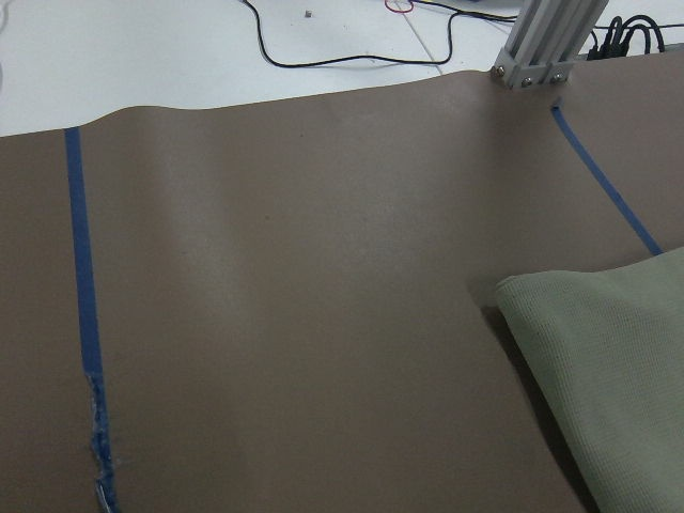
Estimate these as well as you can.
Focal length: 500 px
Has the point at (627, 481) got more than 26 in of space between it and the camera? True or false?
False
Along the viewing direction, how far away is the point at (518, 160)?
Estimated at 41.2 cm.
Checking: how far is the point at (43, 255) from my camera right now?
Approximately 31.6 cm.
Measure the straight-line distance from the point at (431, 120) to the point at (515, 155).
Close to 7.7 cm.
